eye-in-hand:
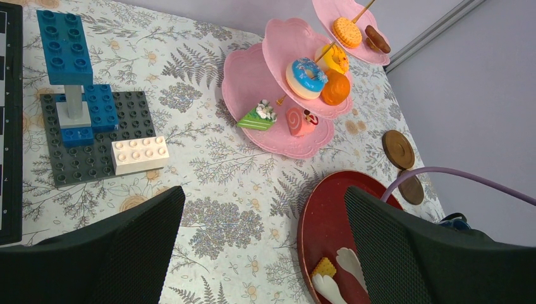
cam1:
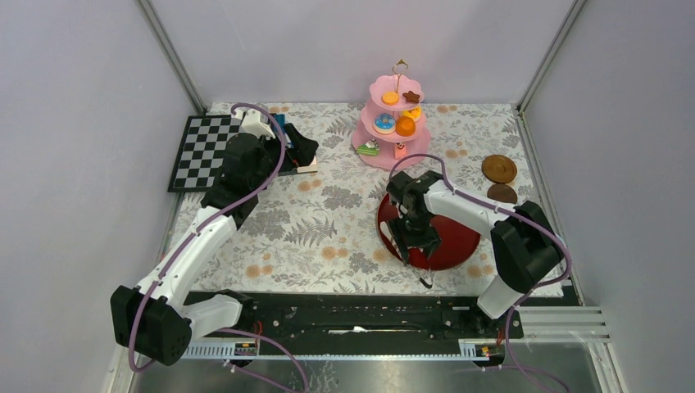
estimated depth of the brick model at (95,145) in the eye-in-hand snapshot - 35.6 cm
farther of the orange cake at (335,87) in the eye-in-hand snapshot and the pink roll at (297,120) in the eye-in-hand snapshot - The pink roll
